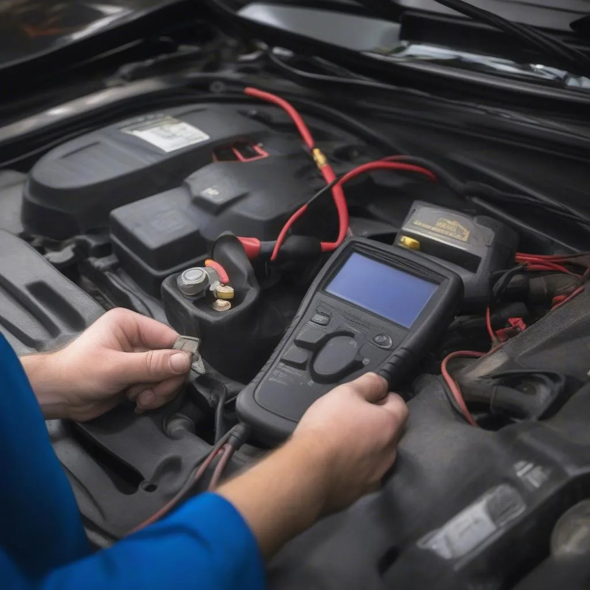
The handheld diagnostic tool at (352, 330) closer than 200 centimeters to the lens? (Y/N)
Y.

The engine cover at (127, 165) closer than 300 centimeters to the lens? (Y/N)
Y.

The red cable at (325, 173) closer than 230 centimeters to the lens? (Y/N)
Y.

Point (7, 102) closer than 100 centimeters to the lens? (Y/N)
N.

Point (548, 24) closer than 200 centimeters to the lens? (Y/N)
Y.

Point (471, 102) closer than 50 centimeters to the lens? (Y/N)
N.

